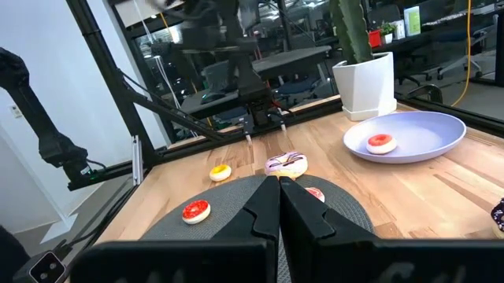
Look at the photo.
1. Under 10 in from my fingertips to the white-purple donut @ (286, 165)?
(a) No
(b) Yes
a
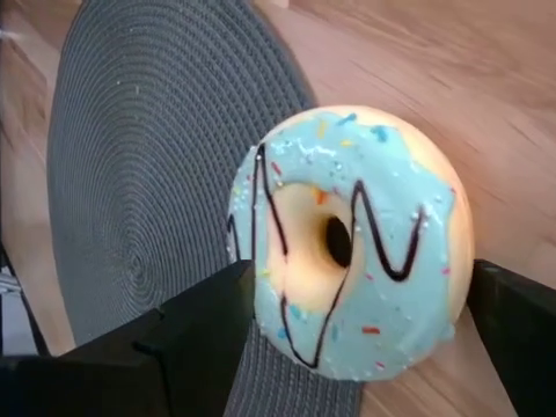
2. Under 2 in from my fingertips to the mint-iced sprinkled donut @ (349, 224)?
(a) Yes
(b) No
a
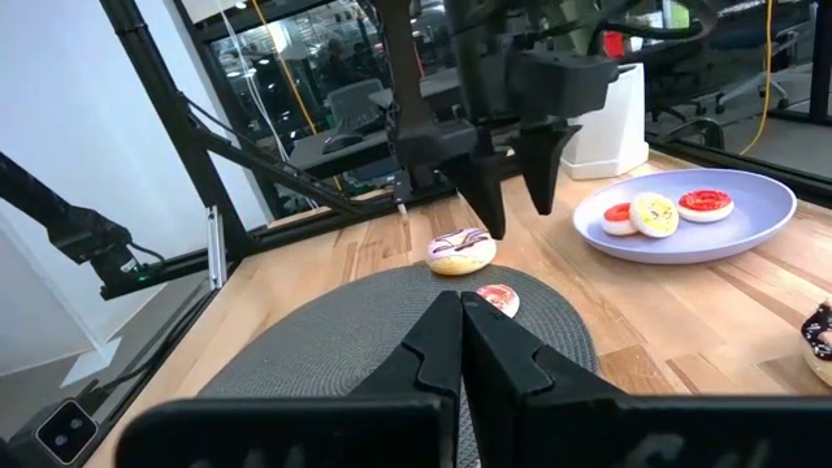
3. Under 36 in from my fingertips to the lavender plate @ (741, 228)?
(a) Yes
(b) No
a
